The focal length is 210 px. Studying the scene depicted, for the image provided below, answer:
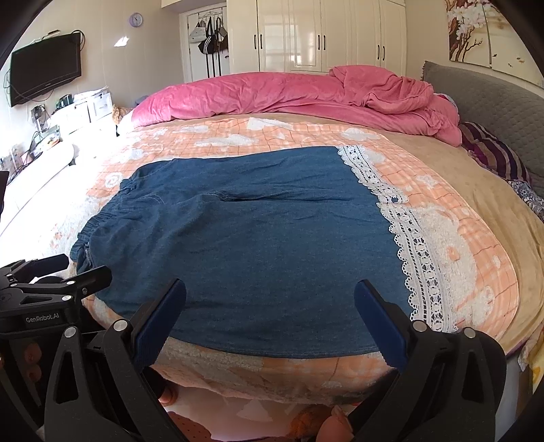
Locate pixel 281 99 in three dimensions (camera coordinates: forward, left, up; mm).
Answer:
(796, -49, 542)

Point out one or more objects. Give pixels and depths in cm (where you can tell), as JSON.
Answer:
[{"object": "pillow", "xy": [493, 153]}, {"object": "duvet", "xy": [289, 95], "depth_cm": 78.3}]

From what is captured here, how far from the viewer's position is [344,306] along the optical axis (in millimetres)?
173

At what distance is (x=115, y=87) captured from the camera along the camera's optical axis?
4.594ft

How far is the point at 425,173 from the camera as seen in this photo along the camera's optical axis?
0.389 m

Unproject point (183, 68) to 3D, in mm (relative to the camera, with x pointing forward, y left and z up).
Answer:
(2576, 1479, 2636)

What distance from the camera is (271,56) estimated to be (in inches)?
80.34

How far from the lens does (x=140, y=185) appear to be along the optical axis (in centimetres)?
33.4

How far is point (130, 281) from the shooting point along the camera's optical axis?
190 mm

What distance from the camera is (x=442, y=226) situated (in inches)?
9.58

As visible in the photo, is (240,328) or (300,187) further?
(300,187)

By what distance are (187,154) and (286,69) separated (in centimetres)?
252.3

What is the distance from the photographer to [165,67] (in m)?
2.121

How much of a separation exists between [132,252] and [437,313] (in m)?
0.351

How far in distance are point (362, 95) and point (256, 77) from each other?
19.20 inches

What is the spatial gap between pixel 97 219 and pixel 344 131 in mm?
678

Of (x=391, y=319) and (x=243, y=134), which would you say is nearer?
(x=391, y=319)

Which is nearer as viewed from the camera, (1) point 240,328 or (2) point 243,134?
(1) point 240,328
